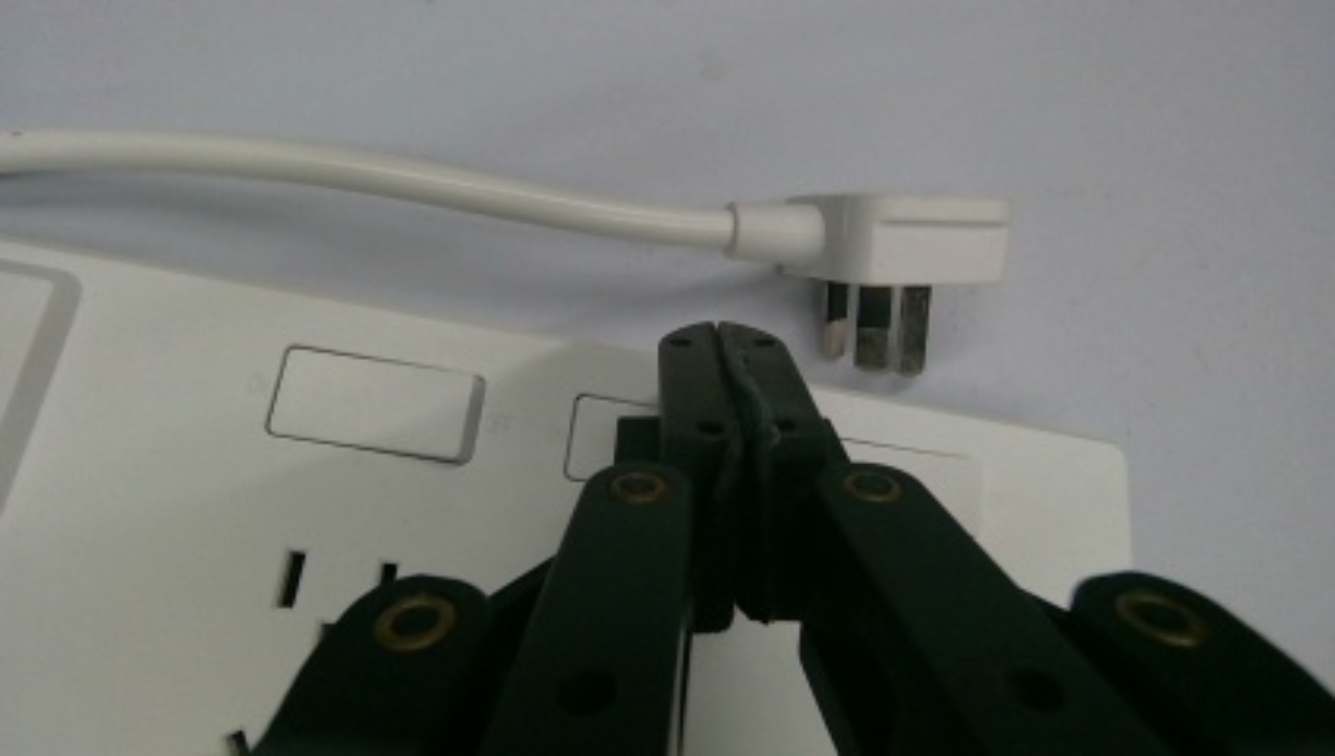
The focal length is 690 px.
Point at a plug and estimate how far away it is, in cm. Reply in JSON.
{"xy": [911, 244], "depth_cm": 12.1}
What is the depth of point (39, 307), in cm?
9.5
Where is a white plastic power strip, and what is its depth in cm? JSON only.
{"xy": [247, 426], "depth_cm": 9.9}
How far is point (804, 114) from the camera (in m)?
0.163
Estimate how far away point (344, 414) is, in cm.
10.2
